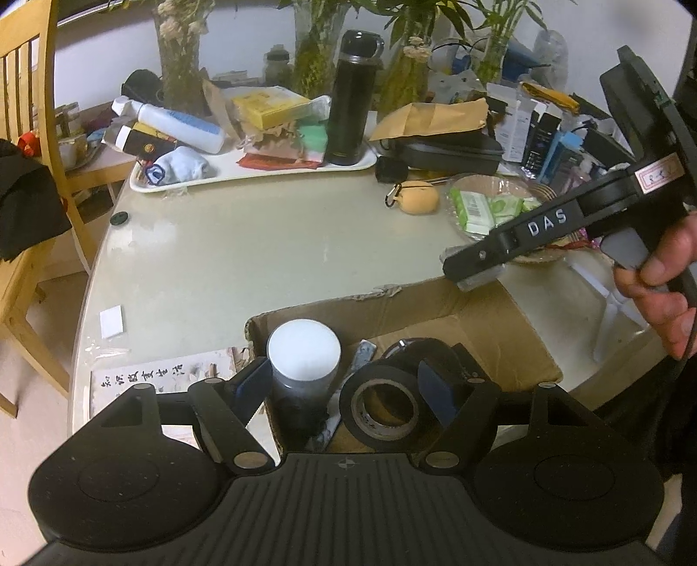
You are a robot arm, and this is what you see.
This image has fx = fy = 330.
camera to point x=393, y=96 distance pls
Give it in cm.

About 61.6 centimeters.

So how far away from us is point x=286, y=267 in this picture? Give it in cm.

About 36.8 centimeters.

depth from camera for point x=457, y=258
Give it in cm.

About 19.0 centimeters.

Could you check if point x=120, y=98 is closer to the camera than 21 centimeters? Answer yes or no.

No.

What distance separates point x=257, y=273 from the camera? Give it in cm.

About 35.4 centimeters.

Find the depth of point x=289, y=206. Give it in cm.

About 44.3 centimeters.

